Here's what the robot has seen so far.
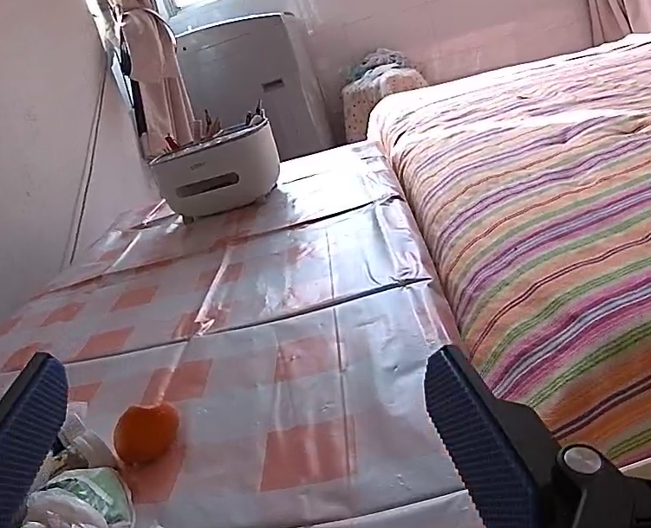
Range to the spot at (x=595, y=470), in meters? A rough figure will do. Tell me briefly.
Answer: Somewhere near 0.08 m.
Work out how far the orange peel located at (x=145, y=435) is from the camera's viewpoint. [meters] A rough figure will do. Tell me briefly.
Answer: About 0.33 m.
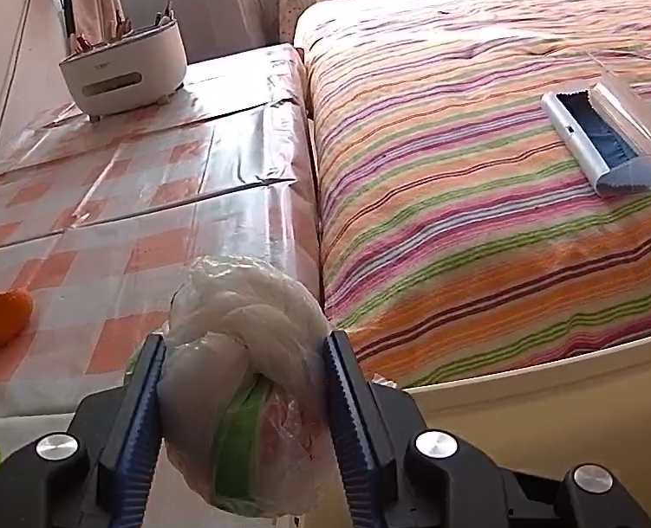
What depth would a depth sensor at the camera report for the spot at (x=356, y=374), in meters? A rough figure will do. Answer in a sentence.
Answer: I'd say 0.11 m.
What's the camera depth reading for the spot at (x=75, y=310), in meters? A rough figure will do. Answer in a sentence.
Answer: That's 0.35 m.
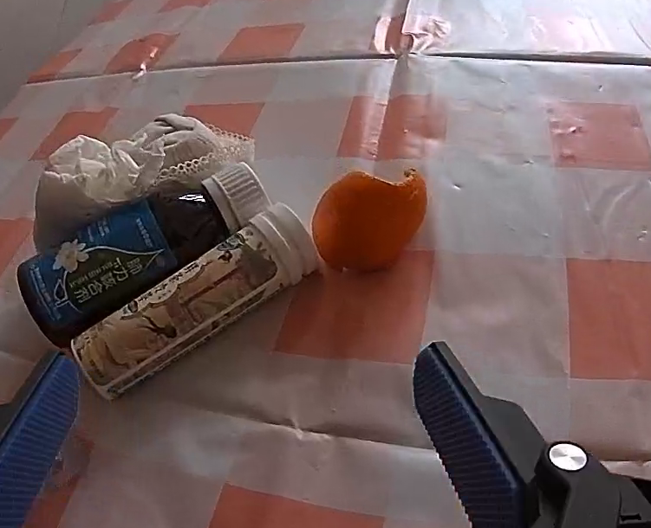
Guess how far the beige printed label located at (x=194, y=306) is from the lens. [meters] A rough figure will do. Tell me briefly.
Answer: Roughly 0.19 m.
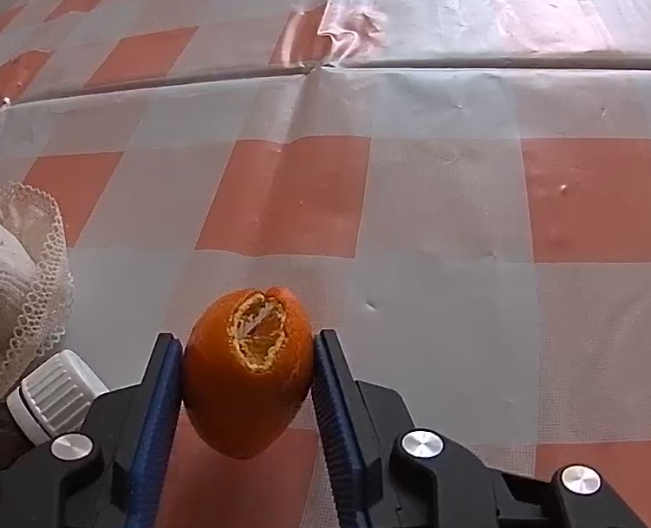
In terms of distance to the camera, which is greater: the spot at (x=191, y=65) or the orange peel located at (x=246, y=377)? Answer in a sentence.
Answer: The spot at (x=191, y=65) is deeper.
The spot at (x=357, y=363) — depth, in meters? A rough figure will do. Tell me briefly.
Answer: 0.15 m.
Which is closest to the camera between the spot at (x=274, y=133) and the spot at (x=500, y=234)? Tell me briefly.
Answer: Should be the spot at (x=500, y=234).
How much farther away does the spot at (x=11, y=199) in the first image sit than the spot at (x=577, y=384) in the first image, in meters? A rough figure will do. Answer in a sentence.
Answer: The spot at (x=11, y=199) in the first image is farther by 0.69 m.
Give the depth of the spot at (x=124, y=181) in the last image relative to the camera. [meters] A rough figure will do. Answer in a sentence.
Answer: That's 0.21 m.
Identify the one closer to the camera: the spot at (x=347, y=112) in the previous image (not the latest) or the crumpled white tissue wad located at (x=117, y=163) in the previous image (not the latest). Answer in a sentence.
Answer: The crumpled white tissue wad located at (x=117, y=163) in the previous image (not the latest) is closest.
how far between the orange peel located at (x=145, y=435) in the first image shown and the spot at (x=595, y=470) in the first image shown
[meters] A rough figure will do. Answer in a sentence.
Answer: My estimate is 0.31 m.
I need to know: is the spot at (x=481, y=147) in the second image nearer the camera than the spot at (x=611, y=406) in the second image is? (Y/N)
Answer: N
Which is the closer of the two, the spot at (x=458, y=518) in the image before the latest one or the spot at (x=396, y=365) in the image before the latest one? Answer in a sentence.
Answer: The spot at (x=458, y=518) in the image before the latest one is nearer.
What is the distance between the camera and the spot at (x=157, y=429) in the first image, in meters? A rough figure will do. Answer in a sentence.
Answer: It's 0.33 m away.
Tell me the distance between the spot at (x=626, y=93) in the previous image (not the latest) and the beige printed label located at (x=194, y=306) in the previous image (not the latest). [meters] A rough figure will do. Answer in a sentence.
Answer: That's roughly 0.26 m.
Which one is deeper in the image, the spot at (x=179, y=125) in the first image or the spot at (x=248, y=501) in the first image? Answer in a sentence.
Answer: That would be the spot at (x=179, y=125) in the first image.
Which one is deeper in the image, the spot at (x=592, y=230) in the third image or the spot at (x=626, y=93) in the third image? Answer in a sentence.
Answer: It's the spot at (x=626, y=93) in the third image.
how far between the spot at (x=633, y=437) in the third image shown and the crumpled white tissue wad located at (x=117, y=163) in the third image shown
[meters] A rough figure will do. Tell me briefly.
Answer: roughly 0.23 m
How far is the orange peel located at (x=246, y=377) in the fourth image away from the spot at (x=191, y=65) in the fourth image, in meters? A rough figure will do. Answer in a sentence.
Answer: It's about 0.20 m.
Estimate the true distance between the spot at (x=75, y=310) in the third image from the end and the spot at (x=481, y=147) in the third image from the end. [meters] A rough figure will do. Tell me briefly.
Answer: Roughly 0.35 m in a straight line.
